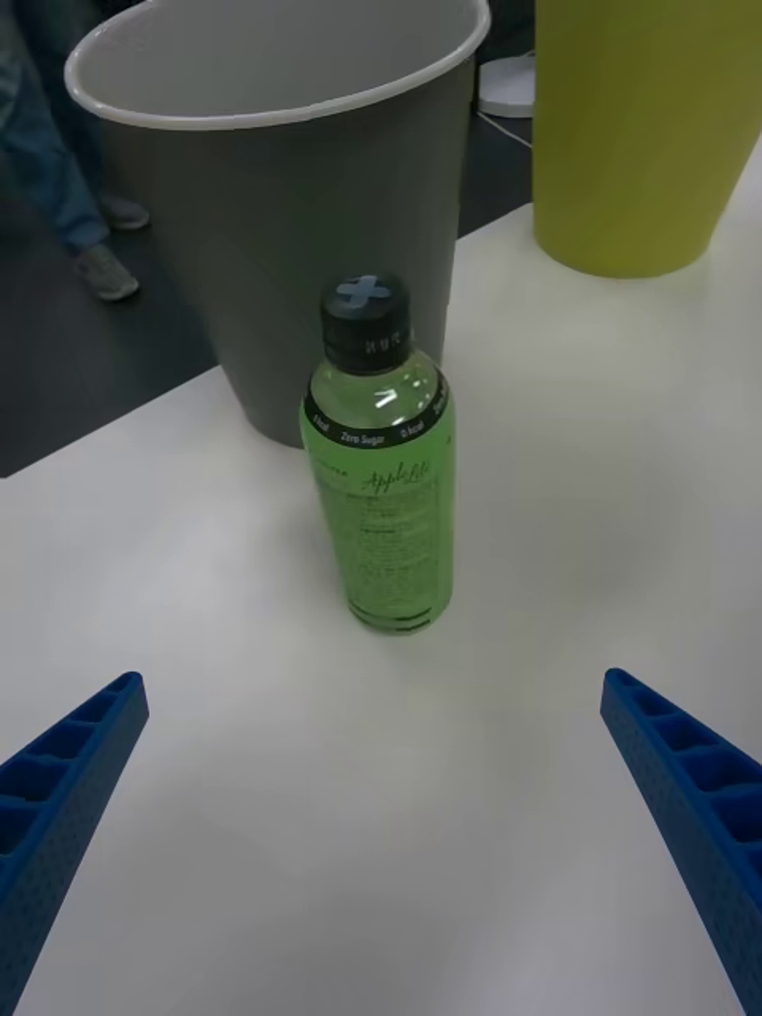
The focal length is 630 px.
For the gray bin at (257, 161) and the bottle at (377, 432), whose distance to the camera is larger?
gray bin
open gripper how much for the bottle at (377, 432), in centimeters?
5.7
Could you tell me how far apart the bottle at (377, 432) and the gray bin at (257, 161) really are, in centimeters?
13.5
